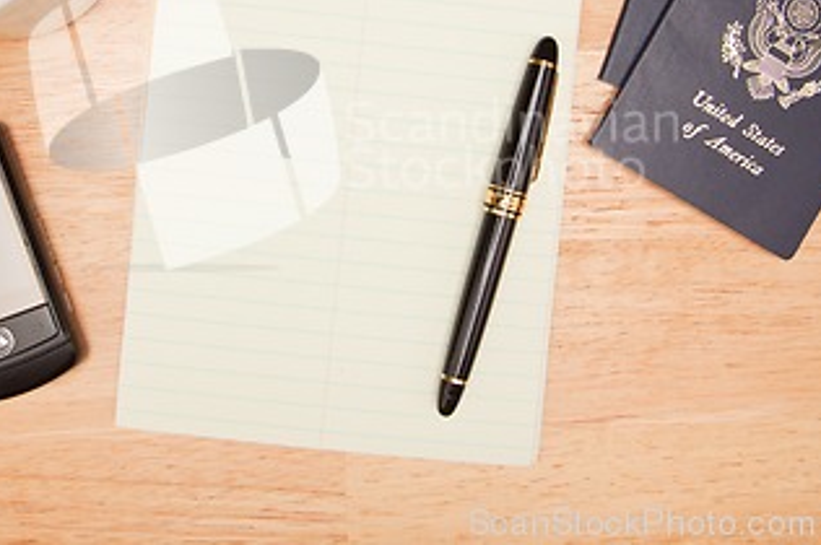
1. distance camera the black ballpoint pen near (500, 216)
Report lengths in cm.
about 48.9 cm
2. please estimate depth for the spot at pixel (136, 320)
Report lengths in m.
about 0.495 m
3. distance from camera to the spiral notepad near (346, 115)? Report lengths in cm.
about 50.0 cm
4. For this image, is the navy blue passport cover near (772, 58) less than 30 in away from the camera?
yes
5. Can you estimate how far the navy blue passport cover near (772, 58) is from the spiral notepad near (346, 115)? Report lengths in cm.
about 16.2 cm
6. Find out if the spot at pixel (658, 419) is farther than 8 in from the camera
yes
